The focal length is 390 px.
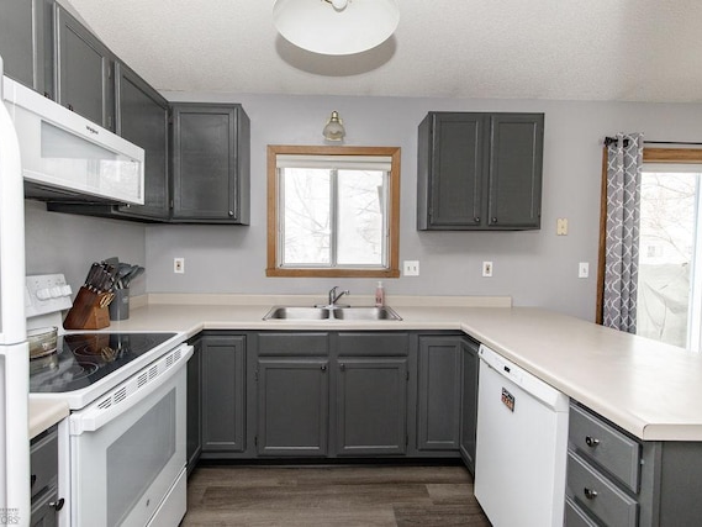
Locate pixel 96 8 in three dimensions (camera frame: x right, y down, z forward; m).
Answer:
(-1.36, -1.36, 2.05)

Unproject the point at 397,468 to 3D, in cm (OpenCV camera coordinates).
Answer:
(28, 122, 234)

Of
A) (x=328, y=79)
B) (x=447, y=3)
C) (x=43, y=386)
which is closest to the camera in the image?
(x=43, y=386)

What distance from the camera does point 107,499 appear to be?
3.86ft

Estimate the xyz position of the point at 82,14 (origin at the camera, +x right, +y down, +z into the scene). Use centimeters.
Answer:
(-146, -135, 208)

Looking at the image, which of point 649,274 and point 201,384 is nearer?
point 201,384

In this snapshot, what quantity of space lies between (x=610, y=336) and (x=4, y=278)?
227 cm

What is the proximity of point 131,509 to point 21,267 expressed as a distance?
1117 mm

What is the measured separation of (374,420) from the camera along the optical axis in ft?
7.49

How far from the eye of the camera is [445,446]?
90.8 inches

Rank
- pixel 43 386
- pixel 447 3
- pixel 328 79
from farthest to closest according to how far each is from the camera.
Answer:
pixel 328 79 → pixel 447 3 → pixel 43 386

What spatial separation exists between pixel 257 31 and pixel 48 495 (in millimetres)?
2316

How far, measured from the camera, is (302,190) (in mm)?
2882

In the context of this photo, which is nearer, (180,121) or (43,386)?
(43,386)

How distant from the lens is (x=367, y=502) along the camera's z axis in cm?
202

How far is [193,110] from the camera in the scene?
2394mm

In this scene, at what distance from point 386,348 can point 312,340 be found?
1.42ft

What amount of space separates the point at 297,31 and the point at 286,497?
7.17ft

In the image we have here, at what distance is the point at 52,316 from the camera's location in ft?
5.92

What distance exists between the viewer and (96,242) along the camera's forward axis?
7.24 feet

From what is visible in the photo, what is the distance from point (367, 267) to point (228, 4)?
181cm

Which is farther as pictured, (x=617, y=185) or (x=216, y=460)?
(x=617, y=185)

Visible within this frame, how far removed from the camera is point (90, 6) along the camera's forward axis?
2035 mm
